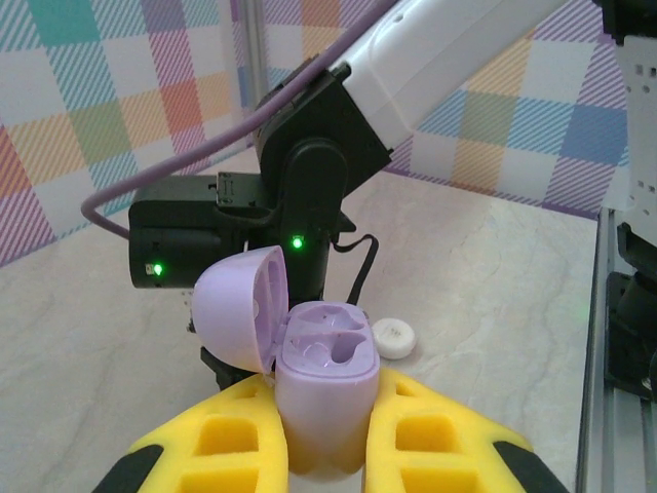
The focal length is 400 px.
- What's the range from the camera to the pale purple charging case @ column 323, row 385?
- It's 7.1cm away.
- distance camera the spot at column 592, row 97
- The camera is 62.9cm from the spot at column 592, row 97.
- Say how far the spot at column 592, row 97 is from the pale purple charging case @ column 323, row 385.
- Around 74.9cm.
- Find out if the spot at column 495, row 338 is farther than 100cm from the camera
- No.
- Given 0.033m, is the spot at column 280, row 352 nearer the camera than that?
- No.
